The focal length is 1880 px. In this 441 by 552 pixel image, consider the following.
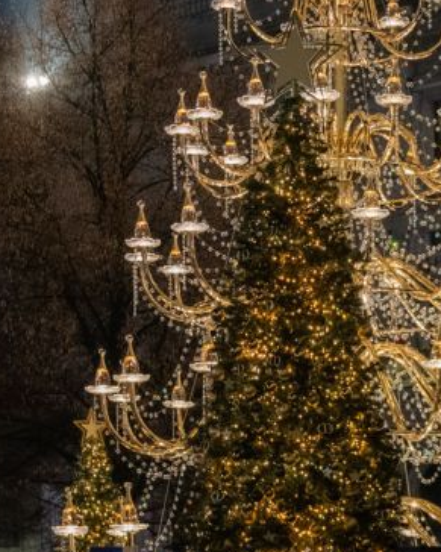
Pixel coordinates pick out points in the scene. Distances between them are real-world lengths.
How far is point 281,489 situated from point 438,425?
21.5 ft

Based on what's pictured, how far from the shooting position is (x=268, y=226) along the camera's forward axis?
14.6 meters

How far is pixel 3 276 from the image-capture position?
30.9 m

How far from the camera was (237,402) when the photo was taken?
13.9 m

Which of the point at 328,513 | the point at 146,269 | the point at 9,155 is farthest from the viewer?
the point at 9,155

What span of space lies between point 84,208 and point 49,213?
6.50 ft

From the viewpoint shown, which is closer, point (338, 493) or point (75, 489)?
point (338, 493)

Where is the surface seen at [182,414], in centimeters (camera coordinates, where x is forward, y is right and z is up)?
(2375, -48, -175)

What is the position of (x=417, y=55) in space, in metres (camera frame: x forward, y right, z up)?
(22.18, 2.33, 2.61)

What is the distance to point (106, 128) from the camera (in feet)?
104

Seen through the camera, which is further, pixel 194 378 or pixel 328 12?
pixel 194 378

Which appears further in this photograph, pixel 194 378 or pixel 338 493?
pixel 194 378

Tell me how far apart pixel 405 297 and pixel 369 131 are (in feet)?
7.93

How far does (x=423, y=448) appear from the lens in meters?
29.3

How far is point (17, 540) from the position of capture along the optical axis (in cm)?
4686

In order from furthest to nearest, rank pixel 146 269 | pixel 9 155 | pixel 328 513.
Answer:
pixel 9 155 > pixel 146 269 > pixel 328 513

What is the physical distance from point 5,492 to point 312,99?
2157 cm

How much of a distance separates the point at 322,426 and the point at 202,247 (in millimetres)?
17599

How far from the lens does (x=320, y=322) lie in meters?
14.2

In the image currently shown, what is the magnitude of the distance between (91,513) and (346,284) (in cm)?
924

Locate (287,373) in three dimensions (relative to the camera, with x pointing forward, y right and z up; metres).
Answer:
(13.93, 0.49, -0.72)

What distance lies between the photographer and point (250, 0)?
49552 mm

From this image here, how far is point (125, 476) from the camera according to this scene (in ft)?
98.5
